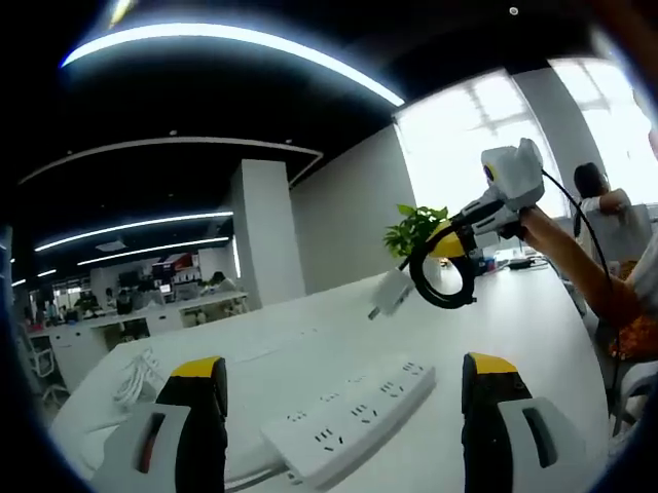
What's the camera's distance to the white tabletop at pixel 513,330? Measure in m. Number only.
0.27
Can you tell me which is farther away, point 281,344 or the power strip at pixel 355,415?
point 281,344
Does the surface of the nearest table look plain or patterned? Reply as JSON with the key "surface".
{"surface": "plain"}
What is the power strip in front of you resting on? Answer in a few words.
the white table
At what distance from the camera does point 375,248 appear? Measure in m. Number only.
2.82
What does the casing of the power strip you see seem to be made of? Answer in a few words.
white plastic
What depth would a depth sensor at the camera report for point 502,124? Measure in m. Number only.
1.40
